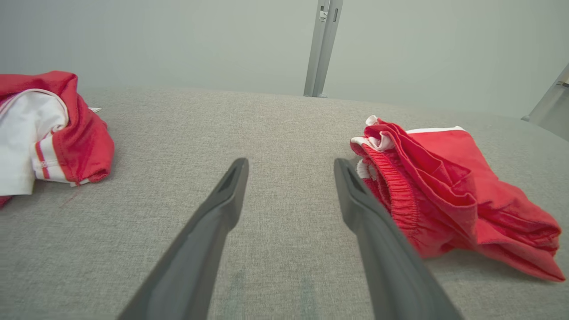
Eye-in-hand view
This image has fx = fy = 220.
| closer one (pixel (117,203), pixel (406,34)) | pixel (117,203) |
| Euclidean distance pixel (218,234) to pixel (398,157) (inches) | 6.8 |
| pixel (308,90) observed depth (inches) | 29.6 |
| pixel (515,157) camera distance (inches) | 12.5 |
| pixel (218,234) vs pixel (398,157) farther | pixel (398,157) |
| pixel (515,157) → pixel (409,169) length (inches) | 11.7 |
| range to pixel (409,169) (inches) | 6.7 |
